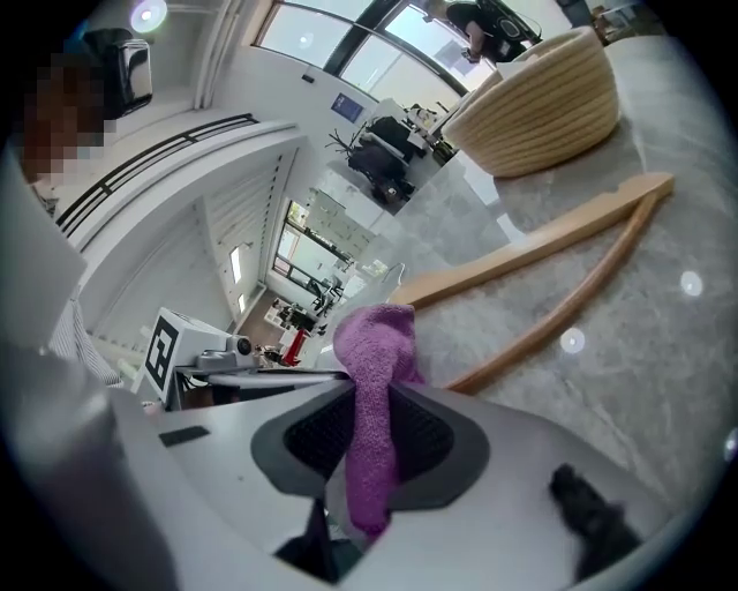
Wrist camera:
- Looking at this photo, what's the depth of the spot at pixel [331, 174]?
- Roughly 235 cm.
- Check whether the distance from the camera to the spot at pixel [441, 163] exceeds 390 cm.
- No
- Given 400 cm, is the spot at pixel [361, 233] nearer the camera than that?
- Yes
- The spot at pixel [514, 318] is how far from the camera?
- It's about 9 cm away.
